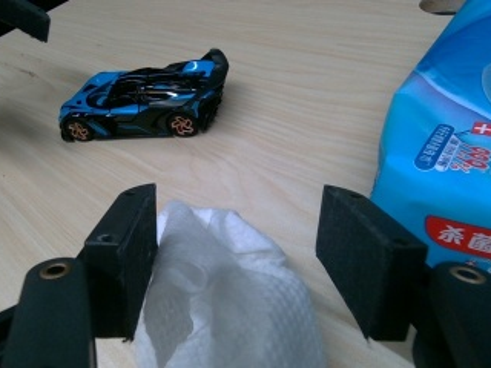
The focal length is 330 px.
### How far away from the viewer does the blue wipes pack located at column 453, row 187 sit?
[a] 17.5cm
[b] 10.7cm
b

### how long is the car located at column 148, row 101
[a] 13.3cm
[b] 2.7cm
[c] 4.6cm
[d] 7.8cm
a

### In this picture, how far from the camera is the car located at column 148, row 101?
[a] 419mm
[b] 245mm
b

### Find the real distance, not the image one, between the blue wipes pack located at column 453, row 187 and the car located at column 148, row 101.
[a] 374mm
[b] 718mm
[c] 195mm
c

